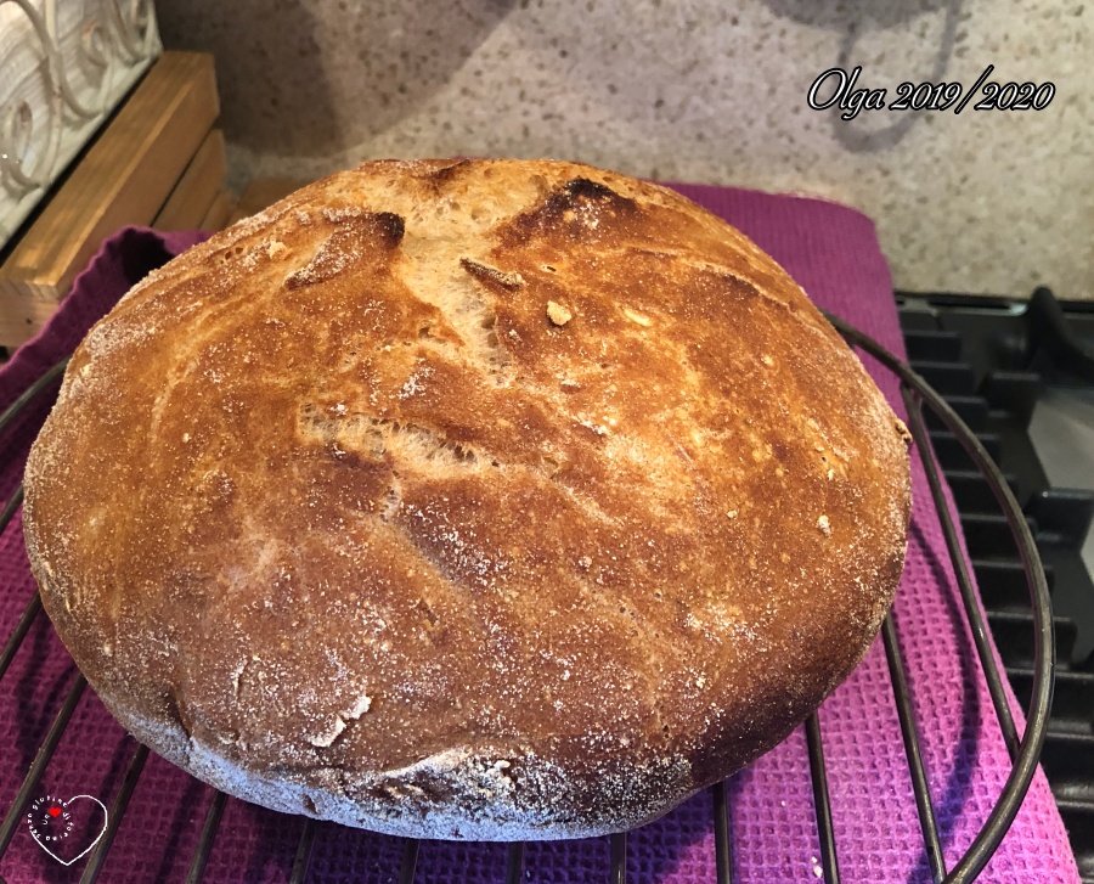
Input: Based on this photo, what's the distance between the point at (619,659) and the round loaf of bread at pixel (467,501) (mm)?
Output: 58 mm
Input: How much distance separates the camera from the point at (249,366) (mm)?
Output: 390 mm
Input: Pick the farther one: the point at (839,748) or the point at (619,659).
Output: the point at (839,748)
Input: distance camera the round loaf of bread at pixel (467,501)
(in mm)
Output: 366 mm
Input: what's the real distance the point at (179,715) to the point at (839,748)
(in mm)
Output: 209 mm
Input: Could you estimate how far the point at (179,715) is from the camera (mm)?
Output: 367 mm
